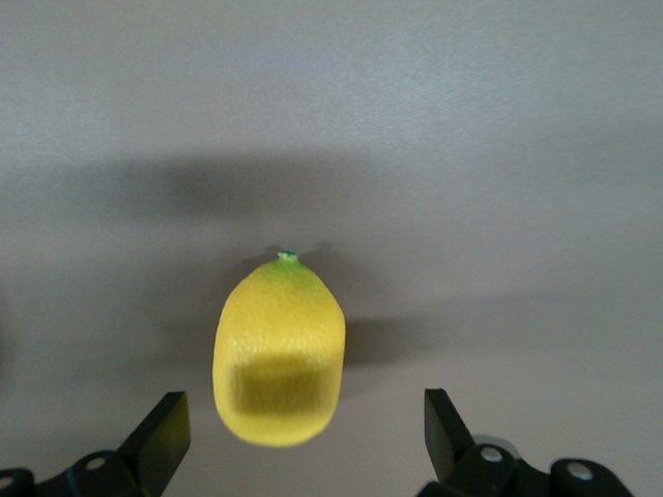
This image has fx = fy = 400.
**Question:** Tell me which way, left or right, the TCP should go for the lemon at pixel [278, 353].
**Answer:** left

